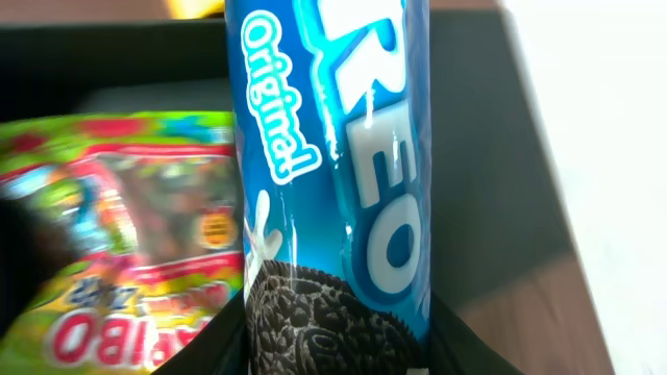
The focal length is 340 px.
Which one is deeper in the image, pixel x=458, y=75 or pixel x=150, y=33?
=> pixel x=458, y=75
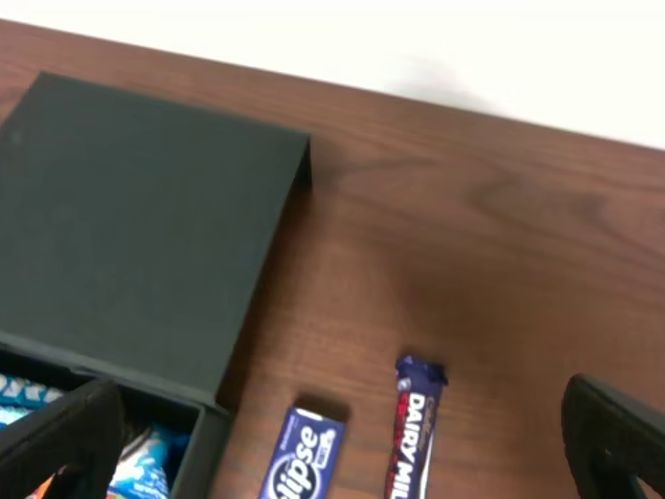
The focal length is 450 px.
Which one is deeper in the image, pixel x=466, y=64 or pixel x=115, y=204?
=> pixel x=466, y=64
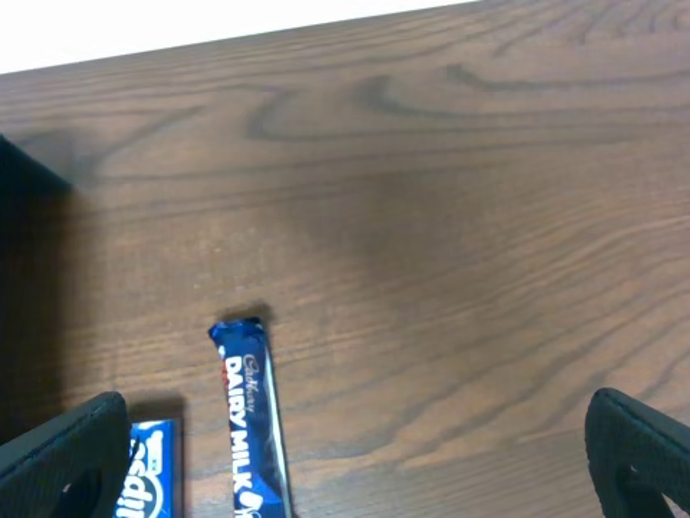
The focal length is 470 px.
Which one is deeper in the image, pixel x=240, y=56 or pixel x=512, y=410?
=> pixel x=240, y=56
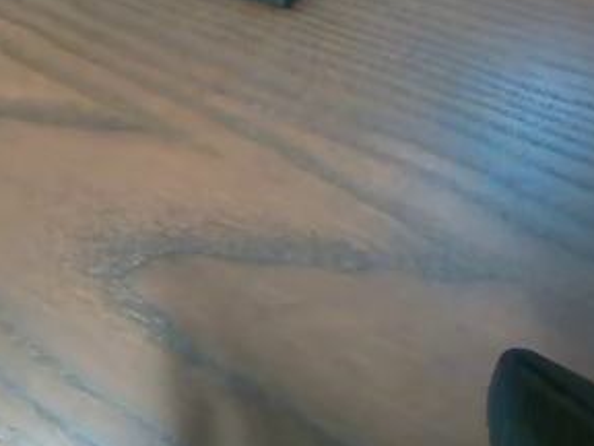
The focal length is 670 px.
Which one is deeper in the image, pixel x=232, y=347 or pixel x=91, y=98?
=> pixel x=91, y=98
